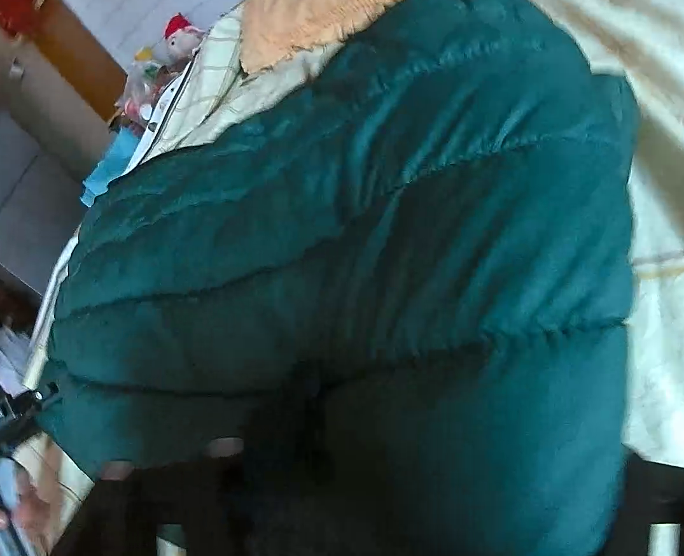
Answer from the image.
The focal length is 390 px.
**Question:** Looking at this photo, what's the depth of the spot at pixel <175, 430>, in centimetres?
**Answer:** It's roughly 13.3 cm from the lens.

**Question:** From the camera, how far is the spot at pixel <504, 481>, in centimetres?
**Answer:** The depth is 6.6 cm.

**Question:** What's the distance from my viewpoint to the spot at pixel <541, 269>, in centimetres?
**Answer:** The camera is 8.4 cm from the spot at pixel <541, 269>.

